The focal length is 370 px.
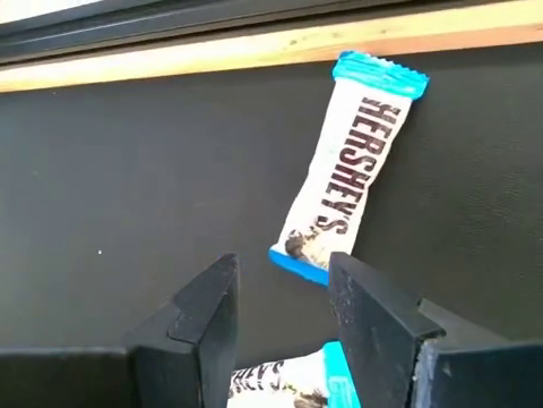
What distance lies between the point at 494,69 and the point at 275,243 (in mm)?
105

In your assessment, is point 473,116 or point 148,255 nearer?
point 473,116

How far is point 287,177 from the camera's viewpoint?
16.0 cm

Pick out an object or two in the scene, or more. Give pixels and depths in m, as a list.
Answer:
- blue-and-white candy [275, 374]: 0.154 m
- farther-off candy [345, 170]: 0.137 m

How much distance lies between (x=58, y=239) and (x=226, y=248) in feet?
0.402

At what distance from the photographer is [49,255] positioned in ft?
0.747

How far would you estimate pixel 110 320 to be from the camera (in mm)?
210

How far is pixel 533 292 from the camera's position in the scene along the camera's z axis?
128mm

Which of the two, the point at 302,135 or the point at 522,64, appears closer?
the point at 522,64

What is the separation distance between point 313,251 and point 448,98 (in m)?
0.074

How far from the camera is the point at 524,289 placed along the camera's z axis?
129 millimetres

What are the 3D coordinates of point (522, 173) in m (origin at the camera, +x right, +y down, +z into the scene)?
(0.085, -0.010, 0.127)

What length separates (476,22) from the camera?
127mm

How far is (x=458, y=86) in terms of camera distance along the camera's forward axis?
0.132m

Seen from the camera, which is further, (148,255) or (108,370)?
(148,255)

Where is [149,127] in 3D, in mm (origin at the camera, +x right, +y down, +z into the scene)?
(-64, -40, 189)

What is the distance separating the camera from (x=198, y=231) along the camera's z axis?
0.181 meters

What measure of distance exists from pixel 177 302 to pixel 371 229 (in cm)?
9.7
